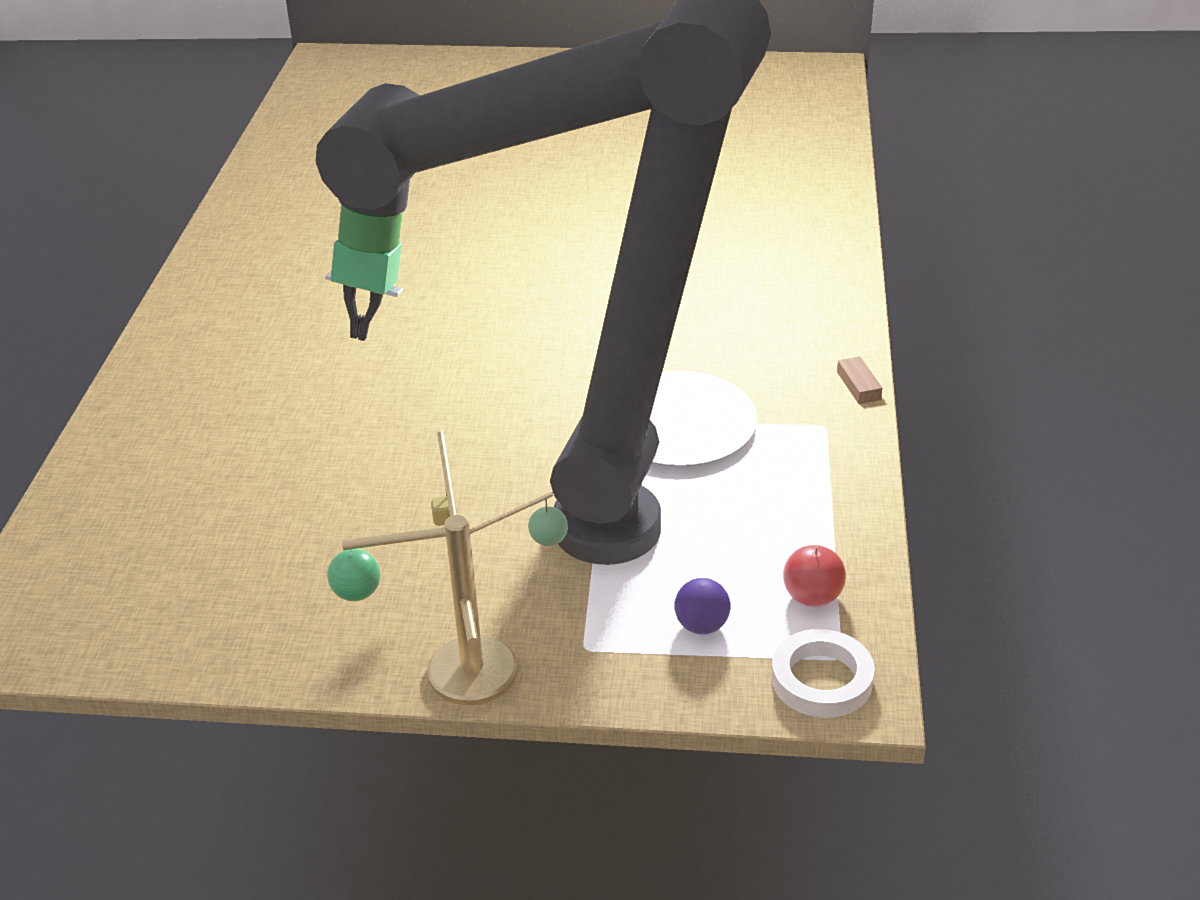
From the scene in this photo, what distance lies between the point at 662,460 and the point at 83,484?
2.545 feet

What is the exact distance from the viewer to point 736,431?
209.7 centimetres

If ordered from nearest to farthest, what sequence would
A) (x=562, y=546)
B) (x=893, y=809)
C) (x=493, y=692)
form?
1. (x=493, y=692)
2. (x=562, y=546)
3. (x=893, y=809)

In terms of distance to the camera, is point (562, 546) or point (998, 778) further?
point (998, 778)

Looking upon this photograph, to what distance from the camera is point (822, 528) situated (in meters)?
1.954

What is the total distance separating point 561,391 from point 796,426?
33.9 centimetres

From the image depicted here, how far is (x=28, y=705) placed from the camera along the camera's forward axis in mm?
1773

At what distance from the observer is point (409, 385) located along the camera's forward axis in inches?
87.37

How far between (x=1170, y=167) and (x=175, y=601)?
3436mm

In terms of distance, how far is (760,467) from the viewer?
2.053m

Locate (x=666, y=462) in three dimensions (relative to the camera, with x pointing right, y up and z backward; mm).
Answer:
(88, -17, -2040)

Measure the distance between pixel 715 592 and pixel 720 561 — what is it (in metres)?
0.137

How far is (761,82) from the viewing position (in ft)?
9.779

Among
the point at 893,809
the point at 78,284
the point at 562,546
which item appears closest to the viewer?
the point at 562,546

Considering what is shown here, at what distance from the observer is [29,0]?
203.91 inches

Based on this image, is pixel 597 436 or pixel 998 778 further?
pixel 998 778

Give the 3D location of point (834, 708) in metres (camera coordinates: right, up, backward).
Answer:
(0.259, -0.285, -1.696)

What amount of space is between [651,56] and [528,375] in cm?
81.4

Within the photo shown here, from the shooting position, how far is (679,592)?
1792 millimetres

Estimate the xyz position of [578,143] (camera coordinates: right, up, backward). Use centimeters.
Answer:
(-3.9, 55.8, -279.8)

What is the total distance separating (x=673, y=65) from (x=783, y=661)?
0.678 meters

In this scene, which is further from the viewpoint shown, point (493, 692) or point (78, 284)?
point (78, 284)

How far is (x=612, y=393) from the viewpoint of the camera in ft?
5.809
